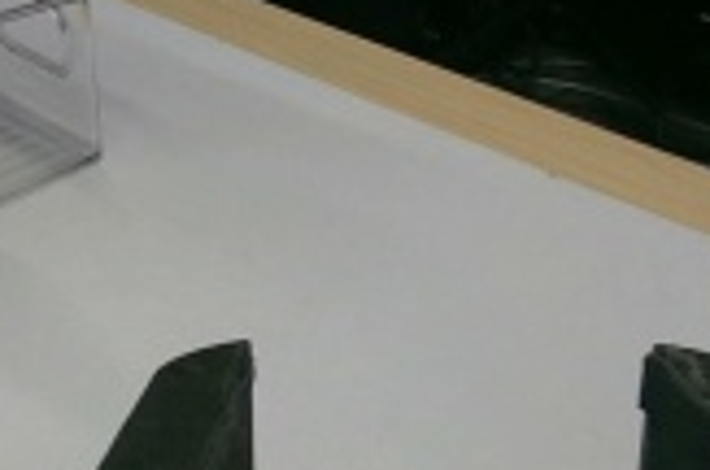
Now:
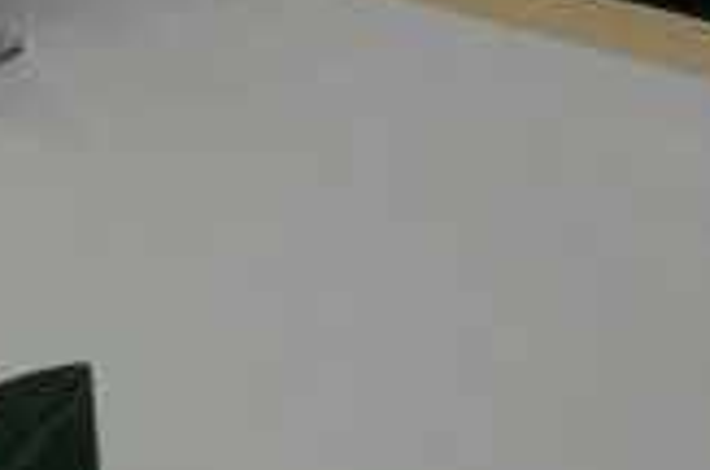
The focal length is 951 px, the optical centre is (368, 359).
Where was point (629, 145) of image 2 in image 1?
[653, 304]
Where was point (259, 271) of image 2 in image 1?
[304, 397]
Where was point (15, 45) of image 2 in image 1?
[95, 152]
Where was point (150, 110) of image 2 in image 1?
[214, 227]
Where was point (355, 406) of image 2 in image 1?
out of view
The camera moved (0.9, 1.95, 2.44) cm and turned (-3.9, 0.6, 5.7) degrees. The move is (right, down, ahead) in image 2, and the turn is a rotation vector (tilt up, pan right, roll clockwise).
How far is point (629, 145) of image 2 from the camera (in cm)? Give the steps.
Same point in image 1: (653, 304)
Lens distortion: small
With the camera's turn undone = (653, 304) rotated by (3.9, -0.6, -5.7) degrees = (634, 211)
Parallax in y = 211 − 145 = 66 px
Pixels from centre = 211 − 359 = -148 px
Depth = (focal length × move down − pixels from centre × move ahead) ÷ parallax = (951 × 1.95 − (-148) × 2.44) ÷ 66 = (1854.45 − (-361.12)) ÷ 66 = 2215.57 ÷ 66 = 33.6 cm
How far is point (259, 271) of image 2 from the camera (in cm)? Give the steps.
Same point in image 1: (304, 397)
Lens distortion: small
With the camera's turn undone = (304, 397) rotated by (3.9, -0.6, -5.7) degrees = (295, 339)
Parallax in y = 339 − 271 = 68 px
Pixels from centre = 339 − 359 = -20 px
Depth = (focal length × move down − pixels from centre × move ahead) ÷ parallax = (951 × 1.95 − (-20) × 2.44) ÷ 68 = (1854.45 − (-48.8)) ÷ 68 = 1903.25 ÷ 68 = 28.0 cm
